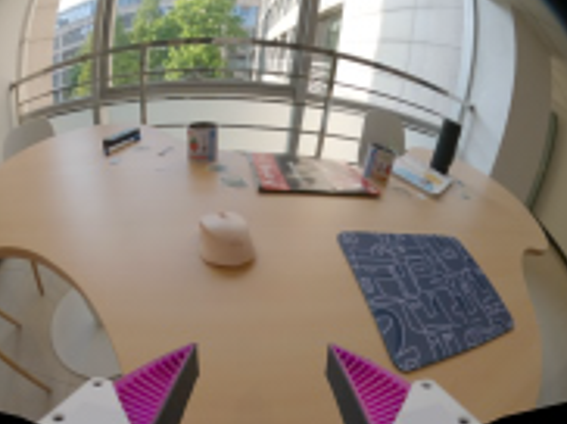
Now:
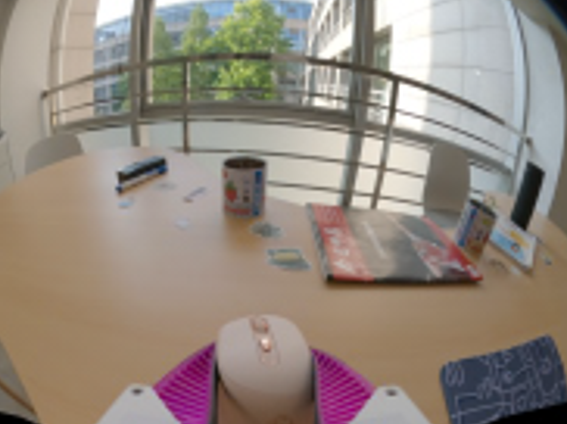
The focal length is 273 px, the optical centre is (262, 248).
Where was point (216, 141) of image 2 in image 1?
[170, 118]
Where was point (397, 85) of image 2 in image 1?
[336, 61]
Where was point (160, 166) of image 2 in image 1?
[135, 135]
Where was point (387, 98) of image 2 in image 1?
[328, 72]
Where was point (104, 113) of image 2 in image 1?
[68, 99]
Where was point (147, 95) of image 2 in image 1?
[107, 79]
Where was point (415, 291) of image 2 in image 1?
[322, 197]
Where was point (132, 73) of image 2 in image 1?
[94, 60]
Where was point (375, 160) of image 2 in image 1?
[315, 127]
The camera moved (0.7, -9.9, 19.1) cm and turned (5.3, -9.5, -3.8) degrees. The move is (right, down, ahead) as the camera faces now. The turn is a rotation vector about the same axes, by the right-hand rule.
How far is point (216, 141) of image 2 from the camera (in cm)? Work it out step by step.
In image 1: (170, 118)
Lens distortion: too large to triangulate
Depth ≈ 171.3 cm
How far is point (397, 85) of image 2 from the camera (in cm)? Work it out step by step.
In image 1: (336, 61)
Lens distortion: too large to triangulate
Depth ≈ 129.8 cm
